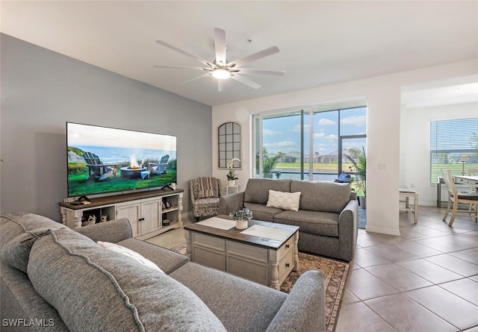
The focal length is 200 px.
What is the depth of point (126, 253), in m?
1.227
